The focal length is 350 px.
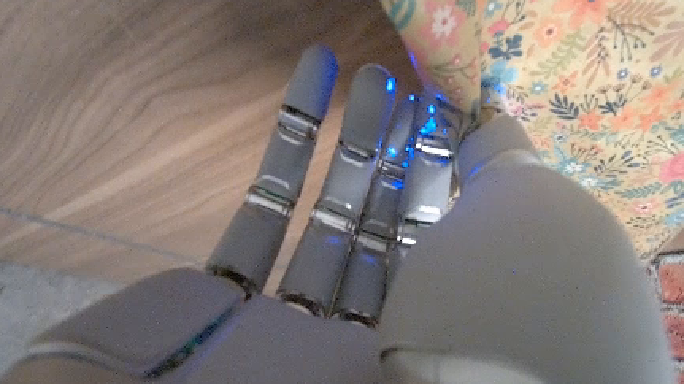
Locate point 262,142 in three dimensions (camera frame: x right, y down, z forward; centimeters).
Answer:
(-5.4, -3.1, 26.6)

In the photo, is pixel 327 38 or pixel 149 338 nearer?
pixel 149 338

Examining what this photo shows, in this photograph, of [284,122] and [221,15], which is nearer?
[284,122]

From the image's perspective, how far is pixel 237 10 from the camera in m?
0.18

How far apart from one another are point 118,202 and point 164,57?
8.39 inches

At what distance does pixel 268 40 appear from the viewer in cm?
19.1

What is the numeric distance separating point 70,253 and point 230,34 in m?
0.47

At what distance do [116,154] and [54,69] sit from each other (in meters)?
0.08

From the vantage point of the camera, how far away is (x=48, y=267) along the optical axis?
585mm

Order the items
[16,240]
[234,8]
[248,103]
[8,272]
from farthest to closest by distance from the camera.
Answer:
[8,272]
[16,240]
[248,103]
[234,8]

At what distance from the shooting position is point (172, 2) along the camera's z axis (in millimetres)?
177

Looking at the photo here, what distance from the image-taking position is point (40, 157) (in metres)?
0.30

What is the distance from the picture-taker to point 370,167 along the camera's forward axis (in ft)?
0.41

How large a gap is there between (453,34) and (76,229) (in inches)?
18.39

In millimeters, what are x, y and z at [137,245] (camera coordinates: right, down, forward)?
(-253, 65, 476)

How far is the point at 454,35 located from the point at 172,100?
18.6 cm

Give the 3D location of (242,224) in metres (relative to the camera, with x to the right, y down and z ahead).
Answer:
(-0.029, 0.010, 0.110)

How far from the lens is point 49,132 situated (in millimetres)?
271

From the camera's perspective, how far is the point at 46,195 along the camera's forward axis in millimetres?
359

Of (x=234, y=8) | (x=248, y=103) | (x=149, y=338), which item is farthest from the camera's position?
(x=248, y=103)

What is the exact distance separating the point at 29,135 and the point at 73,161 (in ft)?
0.10

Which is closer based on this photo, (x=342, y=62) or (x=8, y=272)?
(x=342, y=62)

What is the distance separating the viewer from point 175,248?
48.3 centimetres
